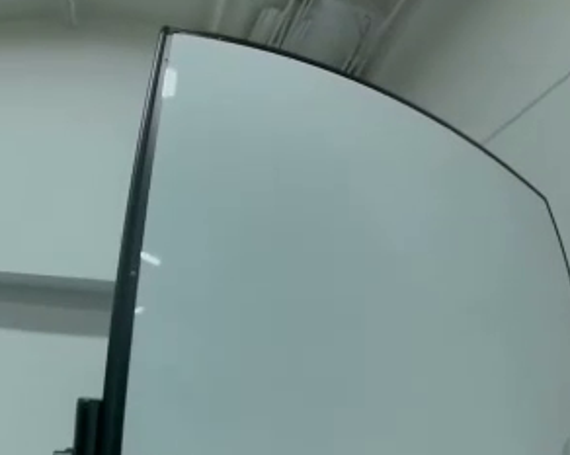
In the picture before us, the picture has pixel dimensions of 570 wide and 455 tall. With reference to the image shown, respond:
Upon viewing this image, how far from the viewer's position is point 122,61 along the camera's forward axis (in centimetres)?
122.9

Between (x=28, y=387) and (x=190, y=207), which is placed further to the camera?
(x=28, y=387)

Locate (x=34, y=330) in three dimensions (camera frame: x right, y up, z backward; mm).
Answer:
(-763, -286, -647)

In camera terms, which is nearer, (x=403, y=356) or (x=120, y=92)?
(x=403, y=356)

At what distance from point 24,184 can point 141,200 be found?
2.723 feet

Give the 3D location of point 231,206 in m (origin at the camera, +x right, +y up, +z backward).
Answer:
(-0.057, 0.025, -0.328)

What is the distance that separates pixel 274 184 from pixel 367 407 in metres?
0.276

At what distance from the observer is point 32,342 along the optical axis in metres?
0.627

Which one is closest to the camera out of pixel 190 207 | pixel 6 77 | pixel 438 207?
pixel 190 207

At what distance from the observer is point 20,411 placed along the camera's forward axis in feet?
1.666

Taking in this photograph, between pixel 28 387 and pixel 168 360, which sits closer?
pixel 168 360

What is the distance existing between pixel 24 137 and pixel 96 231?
1.647ft

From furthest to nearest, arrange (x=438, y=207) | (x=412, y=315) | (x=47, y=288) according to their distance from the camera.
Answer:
(x=47, y=288) → (x=438, y=207) → (x=412, y=315)

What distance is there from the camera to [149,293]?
240 millimetres

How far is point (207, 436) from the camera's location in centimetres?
20.5

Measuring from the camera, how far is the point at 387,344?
0.346m

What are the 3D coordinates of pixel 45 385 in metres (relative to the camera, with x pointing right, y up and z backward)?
(-0.697, -0.449, -0.589)

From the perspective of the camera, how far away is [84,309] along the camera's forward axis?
768 millimetres

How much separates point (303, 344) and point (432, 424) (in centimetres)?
22.4

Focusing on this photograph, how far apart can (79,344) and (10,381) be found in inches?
10.11

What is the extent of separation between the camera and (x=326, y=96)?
0.530m

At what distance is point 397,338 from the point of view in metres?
0.358

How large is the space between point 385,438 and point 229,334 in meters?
0.222
